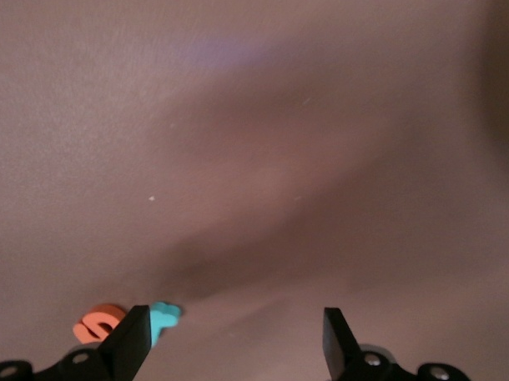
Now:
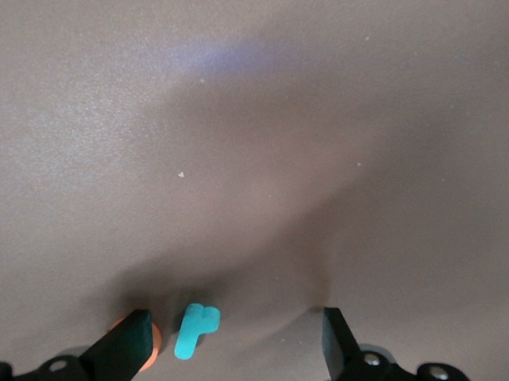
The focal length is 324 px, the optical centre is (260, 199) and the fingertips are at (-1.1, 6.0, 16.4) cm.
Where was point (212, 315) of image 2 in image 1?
[172, 312]
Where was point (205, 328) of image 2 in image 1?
[167, 322]
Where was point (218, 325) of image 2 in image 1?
[178, 320]
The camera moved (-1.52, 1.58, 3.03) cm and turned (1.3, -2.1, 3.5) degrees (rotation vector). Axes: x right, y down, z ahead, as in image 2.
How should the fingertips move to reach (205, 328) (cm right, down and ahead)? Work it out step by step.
Same point in image 1: (167, 322)
Lens distortion: small
With the camera's turn undone = (167, 322) rotated by (-1.3, 2.1, -3.5) degrees = (187, 334)
Parallax in x = 187 - 205 = -18 px
Pixels from centre = 187 - 260 = -73 px
Depth = (focal length · move right - pixels from centre · move ahead) / parallax = (324 · (-1.52) - (-73) · 3.03) / (-18) = (-492.48 - (-221.19)) / (-18) = -271.29 / (-18) = 15.1 cm
Right of the camera = (x - centre x) · depth / focal length = (205 - 260) · 15.1 / 324 = -2.6 cm
Down from the camera = (y - centre y) · depth / focal length = (328 - 199) · 15.1 / 324 = 6.0 cm
From the fingertips = (right, down, depth) - fingertips = (-2.6, 6.0, 15.1) - (-1.1, 6.0, 16.4) = (-1.5, 0.0, -1.3) cm
Would closing now pinch that exact spot? yes
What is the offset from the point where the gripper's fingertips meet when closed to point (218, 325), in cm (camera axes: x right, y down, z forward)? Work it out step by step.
Same point in image 1: (178, 320)
Lens distortion: small
With the camera's turn undone = (178, 320) rotated by (-1.3, 2.1, -3.5) degrees = (198, 332)
Parallax in x = 198 - 218 = -20 px
Pixels from centre = 198 - 260 = -62 px
Depth = (focal length · move right - pixels from centre · move ahead) / parallax = (324 · (-1.52) - (-62) · 3.03) / (-20) = (-492.48 - (-187.86)) / (-20) = -304.62 / (-20) = 15.2 cm
Right of the camera = (x - centre x) · depth / focal length = (218 - 260) · 15.2 / 324 = -2.0 cm
Down from the camera = (y - centre y) · depth / focal length = (325 - 199) · 15.2 / 324 = 5.9 cm
From the fingertips = (right, down, depth) - fingertips = (-2.0, 5.9, 15.2) - (-1.1, 6.0, 16.4) = (-0.9, -0.1, -1.2) cm
Would closing now pinch that exact spot? yes
